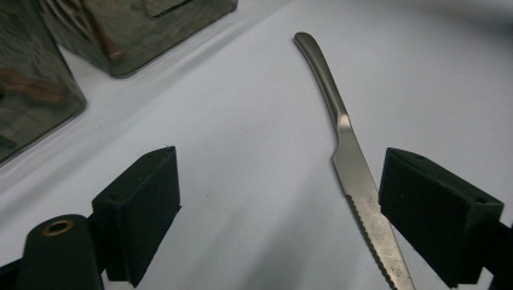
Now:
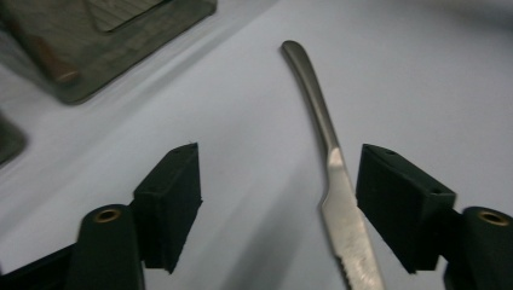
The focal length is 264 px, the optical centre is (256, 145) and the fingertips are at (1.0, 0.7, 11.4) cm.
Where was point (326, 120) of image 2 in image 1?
[336, 96]
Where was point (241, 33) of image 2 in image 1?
[258, 26]
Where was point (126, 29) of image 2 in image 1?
[168, 16]
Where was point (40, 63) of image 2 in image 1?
[101, 40]
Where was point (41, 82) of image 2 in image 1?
[98, 58]
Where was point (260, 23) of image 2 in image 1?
[275, 19]
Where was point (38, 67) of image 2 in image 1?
[99, 43]
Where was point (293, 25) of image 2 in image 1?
[304, 21]
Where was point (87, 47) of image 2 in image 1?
[137, 29]
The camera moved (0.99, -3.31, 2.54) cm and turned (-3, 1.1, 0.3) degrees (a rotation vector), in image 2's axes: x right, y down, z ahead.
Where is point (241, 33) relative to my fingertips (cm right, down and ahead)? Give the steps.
Same point in image 1: (258, 26)
Lens distortion: small
Corrected for the turn = (258, 26) rotated by (3, -1.1, -0.3) degrees = (252, 9)
Parallax in y = 9 - 33 = -24 px
Pixels from centre = 9 - 145 = -136 px
Depth = (focal length · move down - pixels from centre · move ahead) / parallax = (264 · (-3.31) - (-136) · 2.54) / (-24) = (-873.84 - (-345.44)) / (-24) = -528.4 / (-24) = 22.0 cm
Right of the camera = (x - centre x) · depth / focal length = (241 - 256) · 22.0 / 264 = -1.2 cm
Down from the camera = (y - centre y) · depth / focal length = (33 - 145) · 22.0 / 264 = -9.3 cm
Offset = (right, down, depth) - fingertips = (-1.2, -9.3, 22.0) - (1.0, 0.7, 11.4) = (-2.2, -10.0, 10.6) cm
Between the fingers? no
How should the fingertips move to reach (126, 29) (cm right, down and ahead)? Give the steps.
Same point in image 1: (168, 16)
Lens distortion: small
Corrected for the turn = (168, 16) rotated by (3, -1.1, -0.3) degrees = (159, -2)
Parallax in x = 159 - 126 = 33 px
Pixels from centre = 159 - 256 = -97 px
Depth = (focal length · move right - pixels from centre · move ahead) / parallax = (264 · 0.99 - (-97) · 2.54) / 33 = (261.36 - (-246.38)) / 33 = 507.74 / 33 = 15.4 cm
Right of the camera = (x - centre x) · depth / focal length = (126 - 256) · 15.4 / 264 = -7.6 cm
Down from the camera = (y - centre y) · depth / focal length = (29 - 145) · 15.4 / 264 = -6.8 cm
Offset = (right, down, depth) - fingertips = (-7.6, -6.8, 15.4) - (1.0, 0.7, 11.4) = (-8.6, -7.5, 4.0) cm
Between the fingers? no
